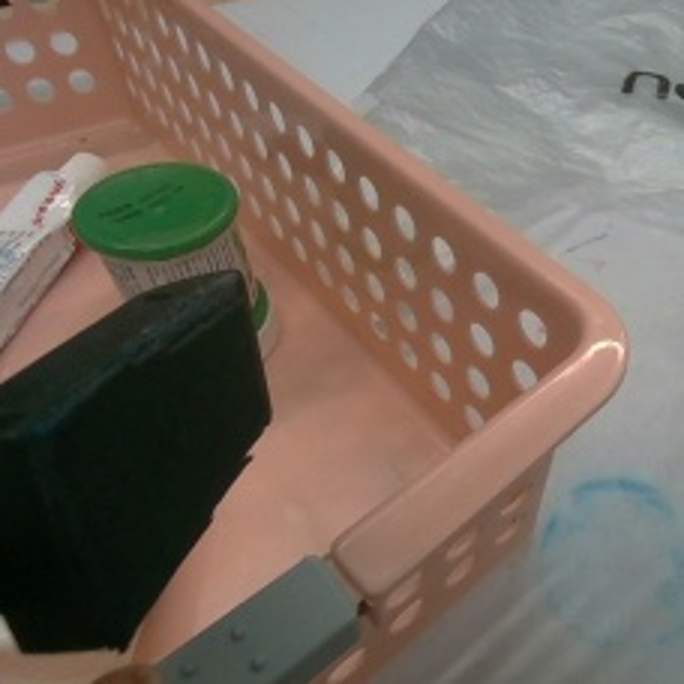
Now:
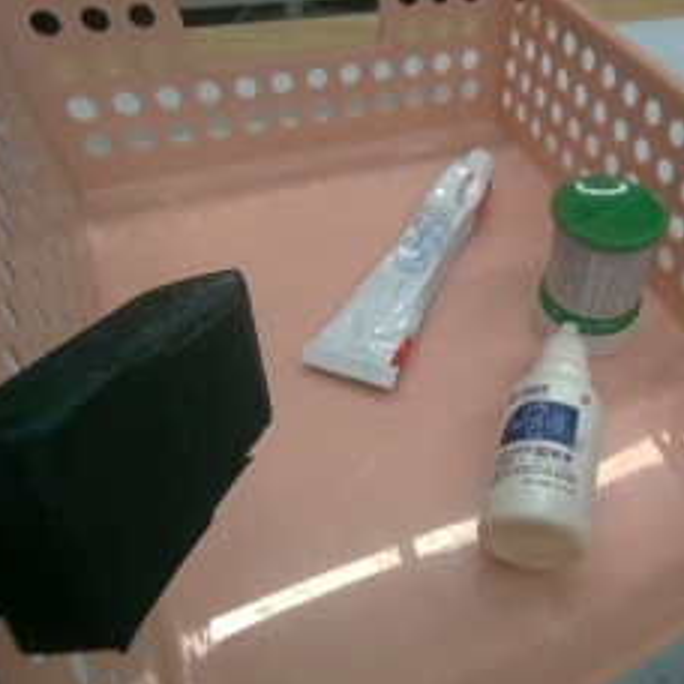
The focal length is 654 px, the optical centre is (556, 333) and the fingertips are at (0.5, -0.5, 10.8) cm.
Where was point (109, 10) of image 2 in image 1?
out of view
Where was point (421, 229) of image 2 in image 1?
out of view
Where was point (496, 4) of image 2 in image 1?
out of view
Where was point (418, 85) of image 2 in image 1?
out of view
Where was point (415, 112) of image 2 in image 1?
[6, 117]
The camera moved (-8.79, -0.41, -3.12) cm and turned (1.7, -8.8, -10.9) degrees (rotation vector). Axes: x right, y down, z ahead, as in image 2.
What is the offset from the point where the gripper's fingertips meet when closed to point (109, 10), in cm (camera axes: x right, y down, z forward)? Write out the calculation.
Match in image 1: out of view, so can't triangulate
Depth ~ 23.8 cm
Right of the camera ~ -16.5 cm
Down from the camera ~ -11.9 cm
Offset = (right, down, depth) - fingertips = (-16.5, -11.9, 23.8) - (0.5, -0.5, 10.8) = (-17.0, -11.4, 13.0) cm
Would closing now pinch that exact spot? no
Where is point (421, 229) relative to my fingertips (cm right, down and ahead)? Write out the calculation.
Match in image 1: out of view, so can't triangulate
Depth ~ 25.7 cm
Right of the camera = (x - centre x) * depth / focal length = (421 - 556) * 25.7 / 654 = -5.3 cm
Down from the camera = (y - centre y) * depth / focal length = (229 - 333) * 25.7 / 654 = -4.1 cm
Offset = (right, down, depth) - fingertips = (-5.3, -4.1, 25.7) - (0.5, -0.5, 10.8) = (-5.8, -3.6, 14.9) cm
Would closing now pinch that exact spot? no
